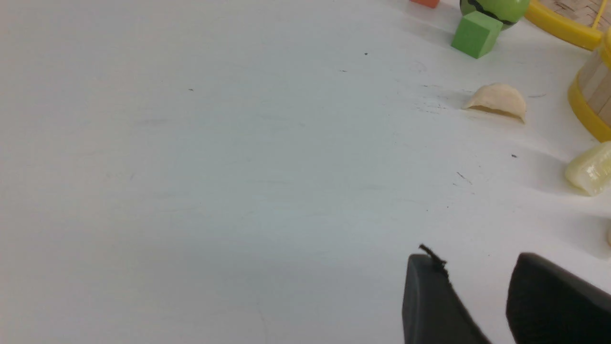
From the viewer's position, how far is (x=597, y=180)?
33.6cm

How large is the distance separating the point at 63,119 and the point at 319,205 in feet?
0.63

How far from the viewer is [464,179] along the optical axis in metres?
0.33

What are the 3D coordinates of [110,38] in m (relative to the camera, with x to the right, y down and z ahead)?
(-0.182, -0.128, 0.399)

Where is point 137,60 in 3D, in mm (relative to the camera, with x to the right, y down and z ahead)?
(-149, -102, 379)

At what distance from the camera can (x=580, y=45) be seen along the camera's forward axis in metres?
0.54

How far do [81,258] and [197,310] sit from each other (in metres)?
0.07

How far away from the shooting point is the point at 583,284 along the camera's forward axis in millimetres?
96

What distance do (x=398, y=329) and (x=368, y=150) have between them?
147 millimetres

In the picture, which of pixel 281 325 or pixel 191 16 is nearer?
pixel 281 325

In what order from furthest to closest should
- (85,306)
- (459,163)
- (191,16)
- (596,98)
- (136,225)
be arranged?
(191,16), (596,98), (459,163), (136,225), (85,306)

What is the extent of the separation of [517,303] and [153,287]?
0.578 feet

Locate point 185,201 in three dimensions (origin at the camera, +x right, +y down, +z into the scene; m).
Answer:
(-0.076, 0.015, 0.270)

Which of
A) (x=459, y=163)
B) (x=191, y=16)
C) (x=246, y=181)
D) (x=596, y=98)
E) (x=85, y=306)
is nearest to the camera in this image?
(x=85, y=306)

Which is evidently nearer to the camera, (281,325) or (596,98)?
(281,325)

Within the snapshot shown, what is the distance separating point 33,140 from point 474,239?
0.30 m

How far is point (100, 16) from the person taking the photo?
1.396 feet

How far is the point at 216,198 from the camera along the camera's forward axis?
27.6 centimetres

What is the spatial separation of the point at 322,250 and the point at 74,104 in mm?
218

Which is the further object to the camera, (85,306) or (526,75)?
(526,75)

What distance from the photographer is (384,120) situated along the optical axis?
367mm

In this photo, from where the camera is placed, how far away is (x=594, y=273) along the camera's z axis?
276mm

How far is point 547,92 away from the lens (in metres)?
0.45
